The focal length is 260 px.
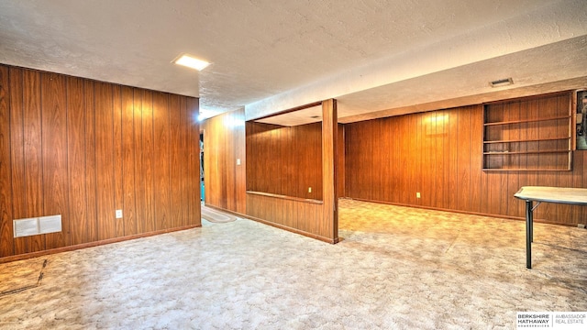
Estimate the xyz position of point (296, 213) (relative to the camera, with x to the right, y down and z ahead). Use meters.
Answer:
(0.05, 0.78, 4.22)

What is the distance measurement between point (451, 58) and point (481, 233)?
2920mm

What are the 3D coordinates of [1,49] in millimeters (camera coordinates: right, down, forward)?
(-2923, -1152, 2607)

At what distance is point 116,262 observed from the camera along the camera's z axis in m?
2.98

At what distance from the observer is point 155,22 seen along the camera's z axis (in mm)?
2105

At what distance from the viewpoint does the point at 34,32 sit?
225cm

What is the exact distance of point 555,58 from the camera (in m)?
2.26

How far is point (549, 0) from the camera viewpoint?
1871mm

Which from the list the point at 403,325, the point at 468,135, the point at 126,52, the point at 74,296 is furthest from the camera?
the point at 468,135

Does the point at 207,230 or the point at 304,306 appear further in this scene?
the point at 207,230

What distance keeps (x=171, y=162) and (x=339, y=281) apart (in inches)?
127

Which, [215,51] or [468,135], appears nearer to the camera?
[215,51]

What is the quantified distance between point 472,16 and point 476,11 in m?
0.06

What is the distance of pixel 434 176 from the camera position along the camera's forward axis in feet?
19.2

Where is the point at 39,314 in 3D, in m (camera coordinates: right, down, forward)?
(-1.92, 1.14, 1.97)

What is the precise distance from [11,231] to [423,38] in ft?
16.3

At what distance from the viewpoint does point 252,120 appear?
5258mm

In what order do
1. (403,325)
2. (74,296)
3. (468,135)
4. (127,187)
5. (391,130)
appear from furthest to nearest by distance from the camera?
1. (391,130)
2. (468,135)
3. (127,187)
4. (74,296)
5. (403,325)

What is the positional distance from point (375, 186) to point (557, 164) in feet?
11.3

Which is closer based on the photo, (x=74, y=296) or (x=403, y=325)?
(x=403, y=325)

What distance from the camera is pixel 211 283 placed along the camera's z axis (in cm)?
244

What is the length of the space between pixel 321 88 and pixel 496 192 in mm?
4084

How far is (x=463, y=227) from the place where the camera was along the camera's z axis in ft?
14.2
